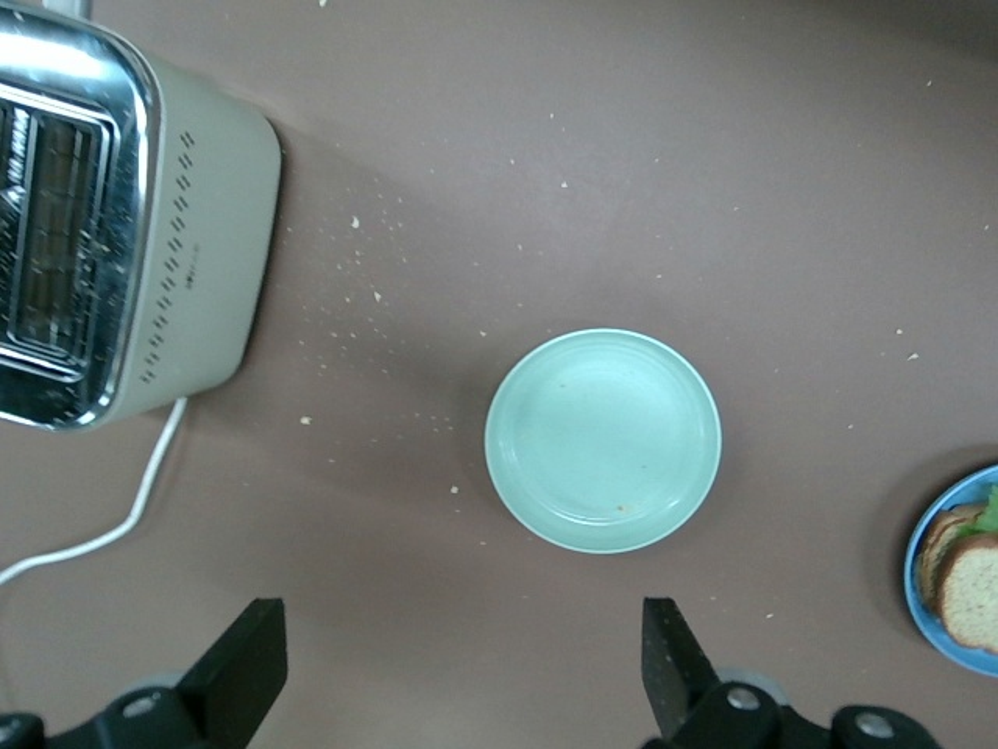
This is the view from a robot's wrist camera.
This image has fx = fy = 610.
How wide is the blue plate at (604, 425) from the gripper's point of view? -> Around 7.8 inches
